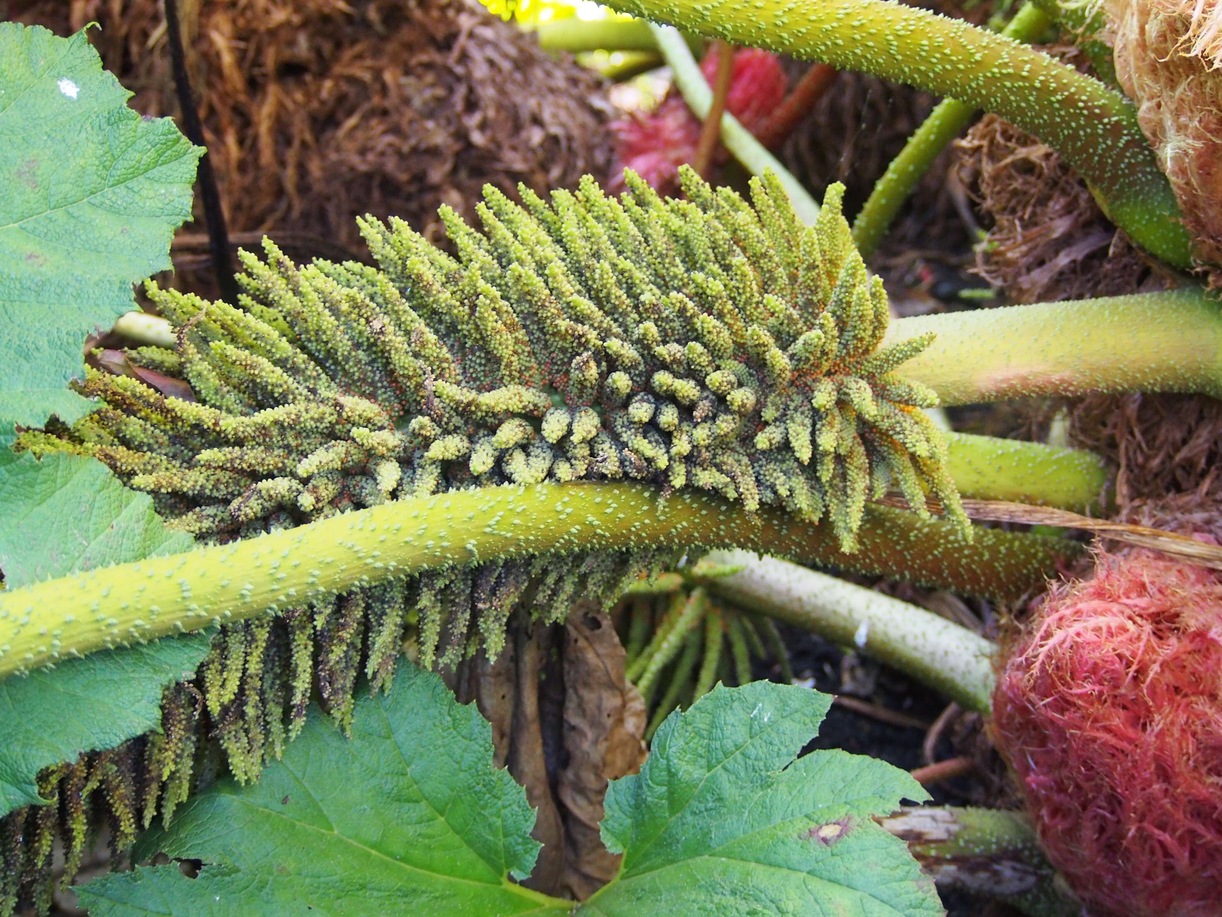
Q1. Could you estimate how far the red fibrous bud @ 683,126 is from the camera? (Unit: mm) No need to be exact.
A1. 1083 mm

Q2. Depth to the thick green stem @ 865,624, please. (Unit: mm) No need to be exact.
A2. 908 mm

